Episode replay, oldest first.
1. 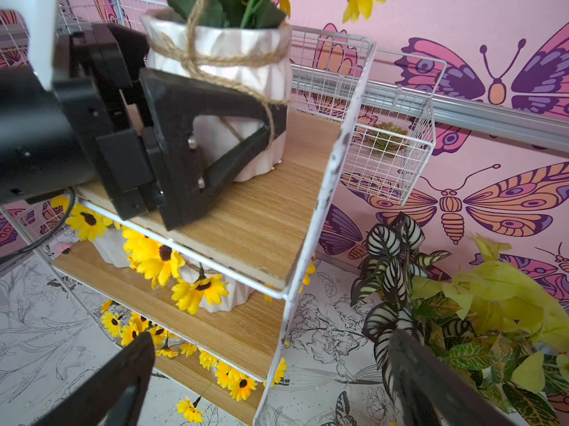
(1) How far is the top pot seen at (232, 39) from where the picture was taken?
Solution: 10.6 cm
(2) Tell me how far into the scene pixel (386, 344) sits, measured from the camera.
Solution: 33.1 cm
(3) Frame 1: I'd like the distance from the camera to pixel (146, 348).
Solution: 8.8 cm
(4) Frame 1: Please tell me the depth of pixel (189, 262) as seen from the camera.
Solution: 15.1 cm
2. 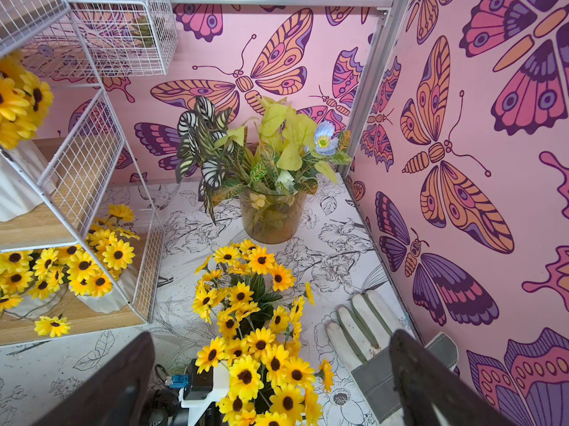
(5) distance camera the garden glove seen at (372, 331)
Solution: 45.6 cm
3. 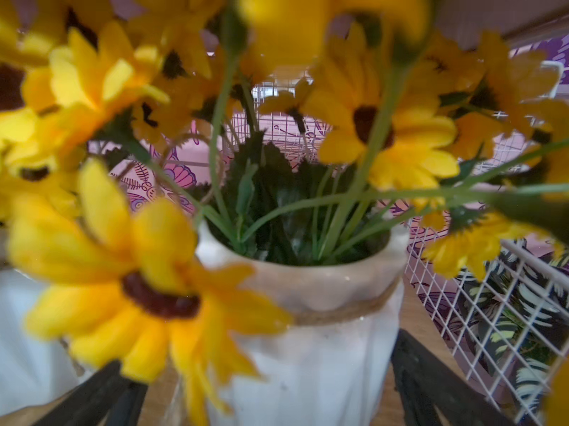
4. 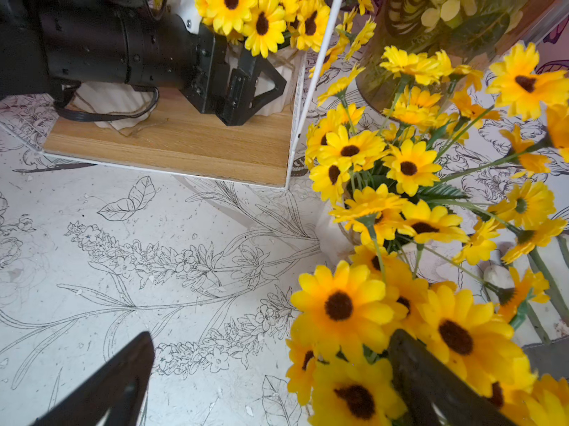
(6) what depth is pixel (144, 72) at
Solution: 18.9 cm
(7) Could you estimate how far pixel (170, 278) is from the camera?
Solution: 24.5 cm
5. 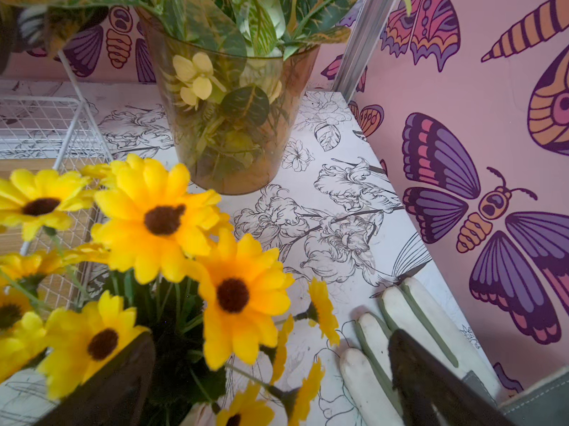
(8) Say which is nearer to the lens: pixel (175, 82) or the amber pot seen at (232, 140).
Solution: pixel (175, 82)
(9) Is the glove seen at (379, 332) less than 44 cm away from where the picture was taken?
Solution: yes
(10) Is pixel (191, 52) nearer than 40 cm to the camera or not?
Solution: yes
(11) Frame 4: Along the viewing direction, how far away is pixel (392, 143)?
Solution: 19.4 cm
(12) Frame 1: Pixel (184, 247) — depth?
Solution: 13.0 cm
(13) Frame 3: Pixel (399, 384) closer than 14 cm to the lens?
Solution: yes
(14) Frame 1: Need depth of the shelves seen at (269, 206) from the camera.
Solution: 14.9 cm
